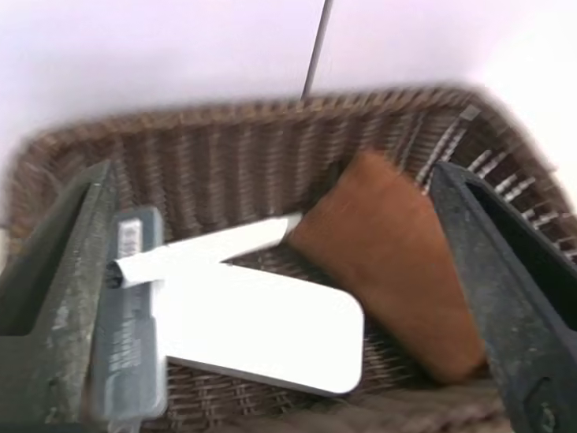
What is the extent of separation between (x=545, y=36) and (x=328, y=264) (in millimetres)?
193

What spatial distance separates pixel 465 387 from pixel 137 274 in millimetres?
182

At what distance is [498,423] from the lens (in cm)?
23.3

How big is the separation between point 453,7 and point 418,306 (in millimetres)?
167

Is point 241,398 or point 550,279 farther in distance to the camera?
point 241,398

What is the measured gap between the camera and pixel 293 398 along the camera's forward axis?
0.305 metres

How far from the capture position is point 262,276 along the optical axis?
1.007 feet

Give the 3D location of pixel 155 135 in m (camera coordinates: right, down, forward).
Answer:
(-0.077, -0.047, 0.285)

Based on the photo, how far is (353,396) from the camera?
0.307 metres

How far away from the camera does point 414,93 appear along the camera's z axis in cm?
32.8

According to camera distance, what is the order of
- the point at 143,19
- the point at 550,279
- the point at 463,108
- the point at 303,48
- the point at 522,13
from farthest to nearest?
the point at 463,108 → the point at 522,13 → the point at 303,48 → the point at 143,19 → the point at 550,279

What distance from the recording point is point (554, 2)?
0.997 feet

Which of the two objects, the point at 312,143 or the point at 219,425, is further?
the point at 312,143

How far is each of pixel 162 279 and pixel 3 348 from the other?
22.3cm

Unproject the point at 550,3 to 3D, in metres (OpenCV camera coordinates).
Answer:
(0.149, -0.122, 0.303)

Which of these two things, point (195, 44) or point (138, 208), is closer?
point (195, 44)

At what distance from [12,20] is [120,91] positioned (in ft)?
0.222

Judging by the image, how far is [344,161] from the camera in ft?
1.140

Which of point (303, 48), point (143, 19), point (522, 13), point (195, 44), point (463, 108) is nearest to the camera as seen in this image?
point (143, 19)

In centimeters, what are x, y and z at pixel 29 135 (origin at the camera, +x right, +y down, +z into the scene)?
(-15.3, -4.8, 28.2)

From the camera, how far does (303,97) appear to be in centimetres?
31.4

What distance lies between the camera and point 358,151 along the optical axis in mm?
326

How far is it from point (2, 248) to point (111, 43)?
180 mm
